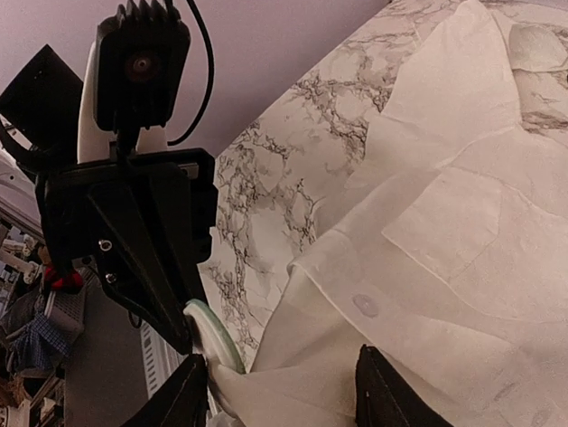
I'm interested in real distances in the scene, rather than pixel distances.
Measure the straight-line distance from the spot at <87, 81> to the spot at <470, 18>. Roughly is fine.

440 millimeters.

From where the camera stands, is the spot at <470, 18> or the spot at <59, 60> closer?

The spot at <59, 60>.

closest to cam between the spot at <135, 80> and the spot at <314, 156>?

The spot at <135, 80>.

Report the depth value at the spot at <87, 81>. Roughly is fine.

110 millimeters.

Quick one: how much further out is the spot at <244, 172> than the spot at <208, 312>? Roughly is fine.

423 millimeters.

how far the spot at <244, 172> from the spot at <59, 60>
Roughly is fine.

380 millimeters.

